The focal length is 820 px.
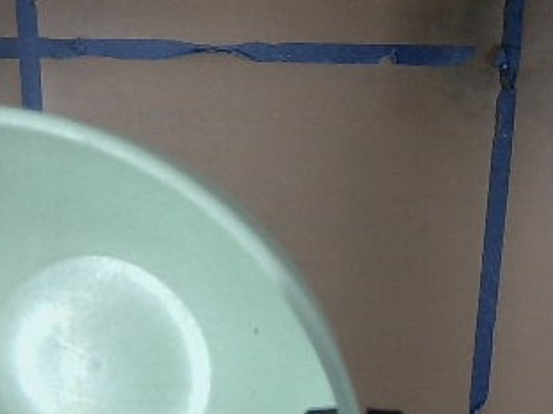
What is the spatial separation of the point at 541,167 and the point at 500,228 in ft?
0.123

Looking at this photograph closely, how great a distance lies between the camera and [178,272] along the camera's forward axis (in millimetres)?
181

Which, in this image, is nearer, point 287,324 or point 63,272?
point 287,324

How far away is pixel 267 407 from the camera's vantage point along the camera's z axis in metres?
0.176

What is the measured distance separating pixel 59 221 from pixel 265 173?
24.4cm

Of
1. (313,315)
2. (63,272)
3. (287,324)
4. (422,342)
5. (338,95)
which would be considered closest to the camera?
(313,315)

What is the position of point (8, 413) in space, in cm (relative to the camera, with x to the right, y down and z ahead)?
(-6.4, 4.9, 20.2)

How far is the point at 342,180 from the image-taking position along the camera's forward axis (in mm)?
419

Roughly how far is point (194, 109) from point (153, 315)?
0.230 metres

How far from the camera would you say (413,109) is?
40.6 centimetres

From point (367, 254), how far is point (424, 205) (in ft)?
0.130

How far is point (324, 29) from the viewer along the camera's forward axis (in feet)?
1.297

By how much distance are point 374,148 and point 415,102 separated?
3.1cm

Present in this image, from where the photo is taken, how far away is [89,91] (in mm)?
409

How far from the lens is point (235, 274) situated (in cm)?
16.8

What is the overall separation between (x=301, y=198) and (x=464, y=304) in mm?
106

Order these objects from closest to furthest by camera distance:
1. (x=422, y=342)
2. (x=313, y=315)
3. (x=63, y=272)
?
(x=313, y=315) → (x=63, y=272) → (x=422, y=342)

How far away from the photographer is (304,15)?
394 mm

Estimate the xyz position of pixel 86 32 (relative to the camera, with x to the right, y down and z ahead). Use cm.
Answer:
(-9.3, -8.5, 40.0)

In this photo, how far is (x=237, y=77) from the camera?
404 mm

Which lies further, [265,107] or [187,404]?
[265,107]

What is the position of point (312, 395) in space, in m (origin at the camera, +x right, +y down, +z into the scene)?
(0.007, 0.037, 0.162)

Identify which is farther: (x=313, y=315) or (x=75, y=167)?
(x=75, y=167)
